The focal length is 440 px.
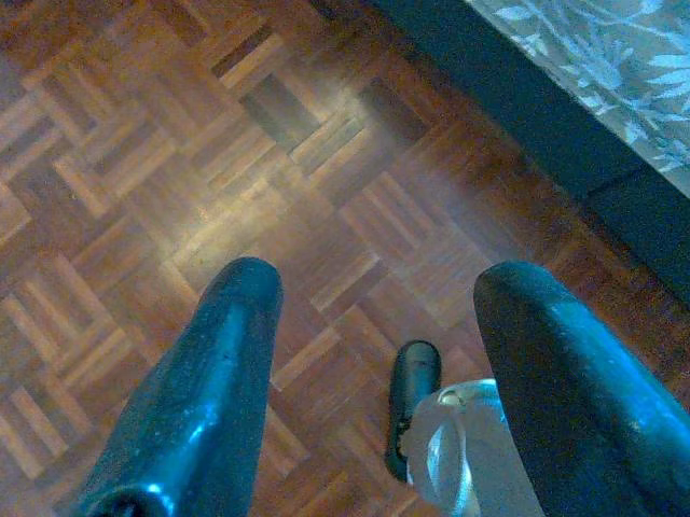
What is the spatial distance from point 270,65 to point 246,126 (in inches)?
4.51

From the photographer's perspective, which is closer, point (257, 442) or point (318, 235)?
point (257, 442)

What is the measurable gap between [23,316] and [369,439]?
0.594 metres

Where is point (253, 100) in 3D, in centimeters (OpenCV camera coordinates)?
(-15.7, -27.0, 72.4)

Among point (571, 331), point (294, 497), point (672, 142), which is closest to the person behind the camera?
point (571, 331)

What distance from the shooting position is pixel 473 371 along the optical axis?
0.664 m

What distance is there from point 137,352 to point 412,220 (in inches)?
19.13

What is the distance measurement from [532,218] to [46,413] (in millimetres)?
828

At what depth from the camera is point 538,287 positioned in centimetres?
8.2

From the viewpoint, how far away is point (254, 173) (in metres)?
0.711

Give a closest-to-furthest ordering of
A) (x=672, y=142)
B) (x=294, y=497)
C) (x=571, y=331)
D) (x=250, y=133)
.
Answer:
(x=571, y=331) < (x=672, y=142) < (x=294, y=497) < (x=250, y=133)

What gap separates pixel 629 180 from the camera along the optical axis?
0.521 metres

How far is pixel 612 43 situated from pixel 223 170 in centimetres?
55.5

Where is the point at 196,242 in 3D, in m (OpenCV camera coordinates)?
(-0.244, -0.029, 0.701)

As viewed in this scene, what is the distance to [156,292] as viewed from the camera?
69.3 centimetres

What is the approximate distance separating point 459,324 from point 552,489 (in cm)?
62.0

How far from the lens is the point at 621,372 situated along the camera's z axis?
0.199 feet

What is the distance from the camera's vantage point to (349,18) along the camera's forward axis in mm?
727

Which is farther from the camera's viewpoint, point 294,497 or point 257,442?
point 294,497

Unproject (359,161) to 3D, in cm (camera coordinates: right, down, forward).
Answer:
(2.0, -16.3, 70.7)

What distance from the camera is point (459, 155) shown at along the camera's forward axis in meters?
0.696

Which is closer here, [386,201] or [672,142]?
[672,142]

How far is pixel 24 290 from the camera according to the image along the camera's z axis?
706mm
